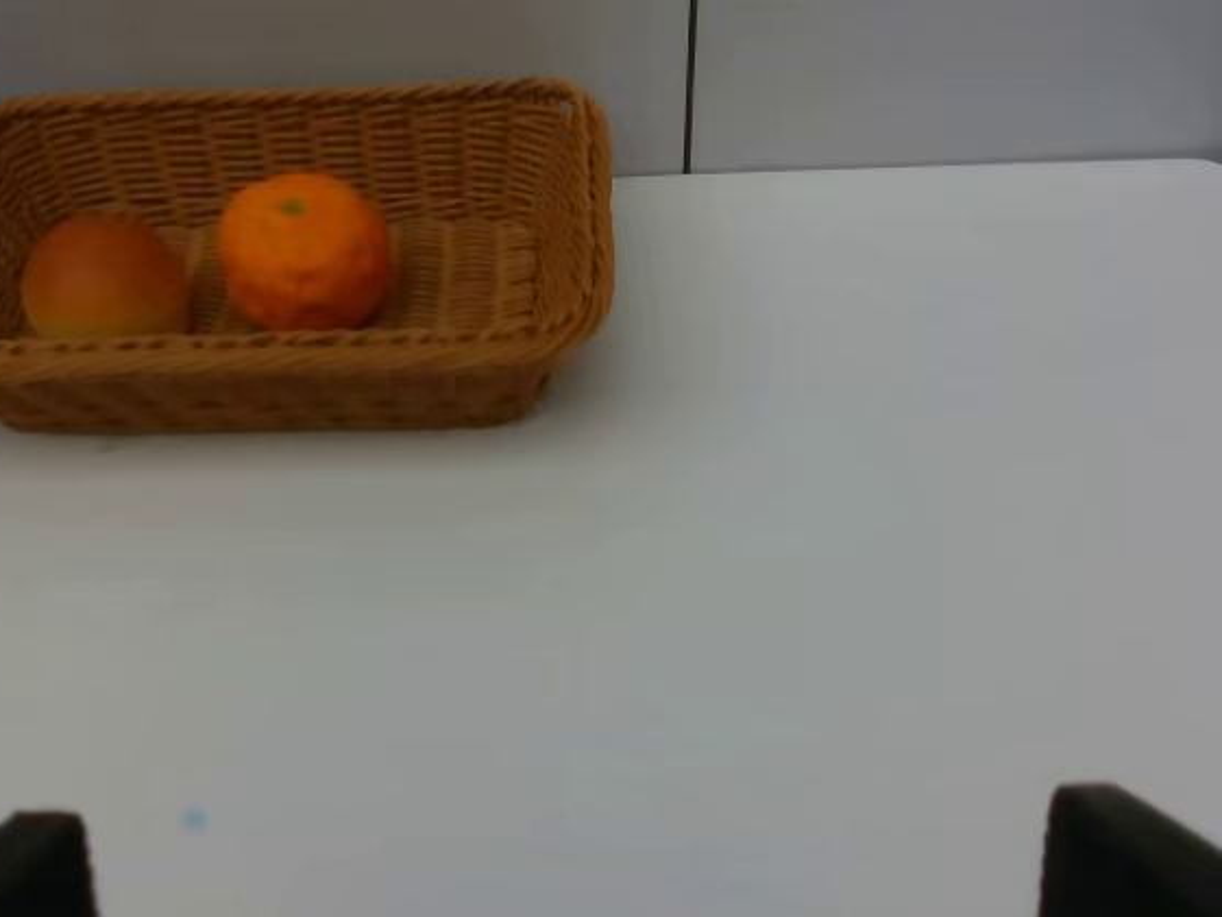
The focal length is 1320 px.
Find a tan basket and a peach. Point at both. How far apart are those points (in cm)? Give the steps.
Tan basket: pixel (489, 175), depth ≈ 65.1 cm
Peach: pixel (101, 277), depth ≈ 55.1 cm
Difference across the image ≈ 17.1 cm
Depth difference = 65.1 − 55.1 = 10.0 cm
Straight-line distance = √(difference across the image² + depth difference²) = √(17.1² + 10.0²) = 19.8 cm
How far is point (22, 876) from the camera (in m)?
0.104
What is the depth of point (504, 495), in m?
0.534
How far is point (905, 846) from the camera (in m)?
0.418
